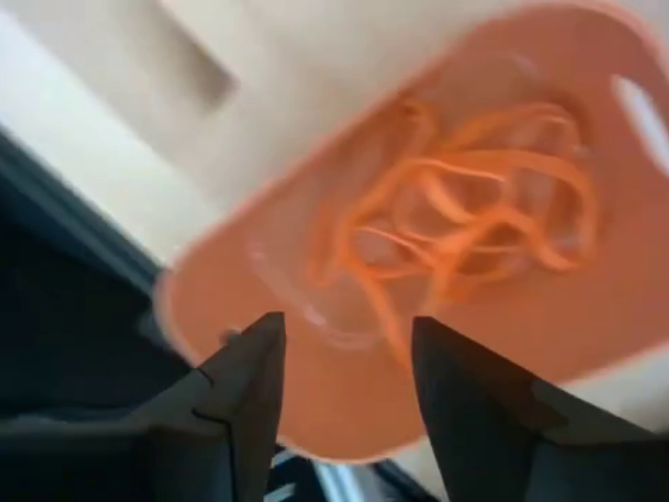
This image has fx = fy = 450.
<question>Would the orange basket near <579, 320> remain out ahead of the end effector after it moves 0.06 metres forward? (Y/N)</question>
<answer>N</answer>
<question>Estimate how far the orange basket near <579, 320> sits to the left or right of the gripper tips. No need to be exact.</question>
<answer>Right 8 centimetres</answer>
